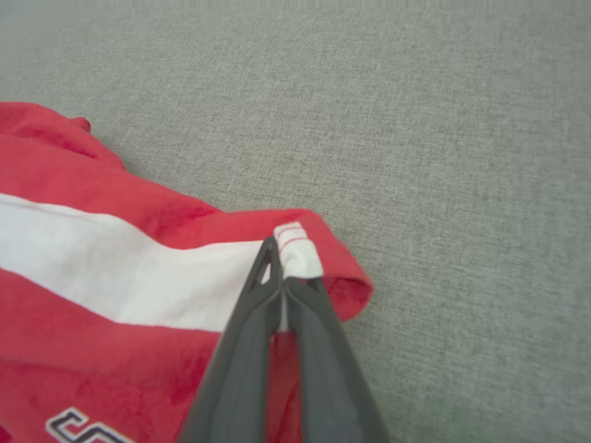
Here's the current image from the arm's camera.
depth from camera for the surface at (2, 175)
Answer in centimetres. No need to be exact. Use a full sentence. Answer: The z-distance from the camera to the surface at (2, 175) is 12 centimetres.
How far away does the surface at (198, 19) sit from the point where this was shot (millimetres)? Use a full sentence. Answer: From the lens, the surface at (198, 19) is about 225 millimetres away.
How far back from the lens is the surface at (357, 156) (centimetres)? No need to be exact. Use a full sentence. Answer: Measured from the camera, the surface at (357, 156) is 14 centimetres away.
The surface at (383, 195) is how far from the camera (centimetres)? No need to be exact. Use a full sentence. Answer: From the viewpoint of this photo, the surface at (383, 195) is 13 centimetres away.
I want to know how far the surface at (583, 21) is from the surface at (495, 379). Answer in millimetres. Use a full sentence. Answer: The vector from the surface at (583, 21) to the surface at (495, 379) has a length of 182 millimetres.
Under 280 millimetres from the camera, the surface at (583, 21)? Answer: Yes
